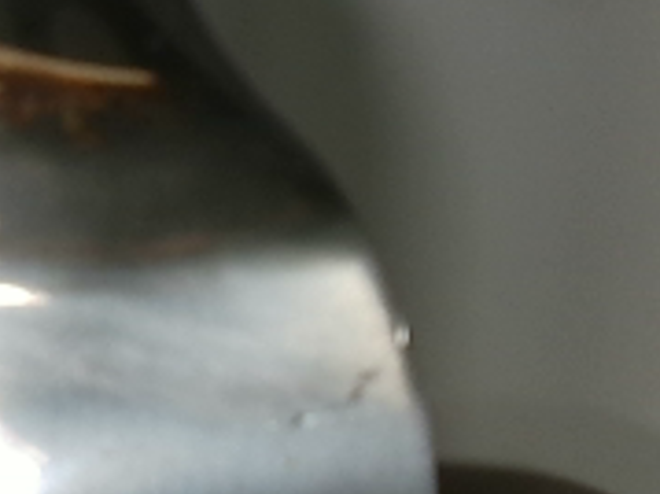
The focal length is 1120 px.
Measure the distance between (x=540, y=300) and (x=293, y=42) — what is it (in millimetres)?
43

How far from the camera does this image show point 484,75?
12.2 cm

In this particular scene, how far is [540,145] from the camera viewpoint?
0.414 ft

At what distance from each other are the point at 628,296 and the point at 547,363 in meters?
0.012

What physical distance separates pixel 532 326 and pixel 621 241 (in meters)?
0.014

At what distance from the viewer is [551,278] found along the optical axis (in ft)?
0.434

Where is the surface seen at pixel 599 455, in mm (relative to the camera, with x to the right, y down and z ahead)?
(33, 26, 142)

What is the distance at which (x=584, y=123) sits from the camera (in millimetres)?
127

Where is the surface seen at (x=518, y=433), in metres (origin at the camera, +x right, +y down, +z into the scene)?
(0.023, 0.022, 0.138)

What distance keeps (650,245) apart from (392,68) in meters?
0.039

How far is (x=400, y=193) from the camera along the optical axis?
0.124 metres

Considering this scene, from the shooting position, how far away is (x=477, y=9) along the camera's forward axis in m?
0.119

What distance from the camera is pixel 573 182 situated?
12.9 centimetres

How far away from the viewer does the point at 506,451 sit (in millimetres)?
139

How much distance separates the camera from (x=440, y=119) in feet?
0.401

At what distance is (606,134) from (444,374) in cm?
3.3

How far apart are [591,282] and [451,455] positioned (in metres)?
0.026

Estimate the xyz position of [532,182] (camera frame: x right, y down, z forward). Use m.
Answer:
(0.023, -0.007, 0.128)
